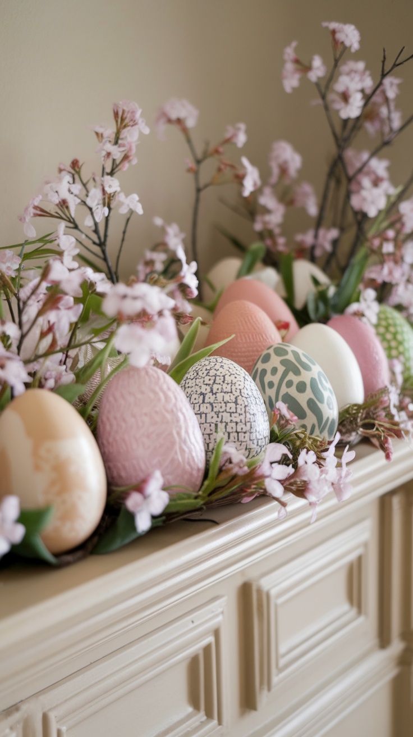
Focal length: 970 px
Depth of the white egg at (226, 405) from the viewer, in m? A rough figure will do. Number only.
=> 0.50
How long is the white egg at (226, 405) in actual size, in m? A rough figure will do. Number only.
=> 0.06
Does the teal spotted egg at (297, 387) surpass 0.019 m in width? Answer yes or no.
=> Yes.
